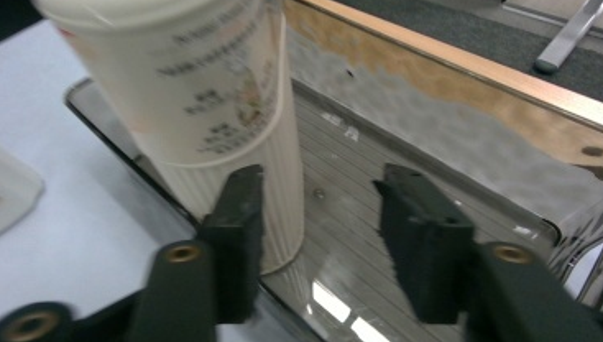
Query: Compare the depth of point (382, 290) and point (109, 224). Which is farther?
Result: Point (109, 224).
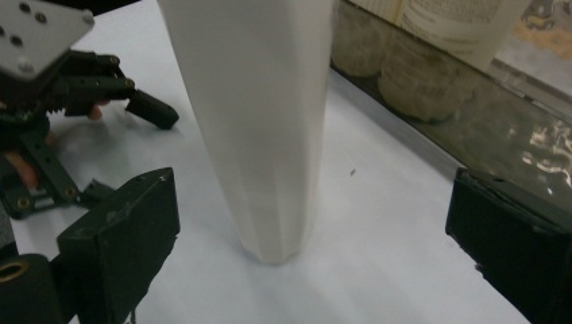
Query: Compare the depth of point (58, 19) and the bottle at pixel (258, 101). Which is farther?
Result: Point (58, 19).
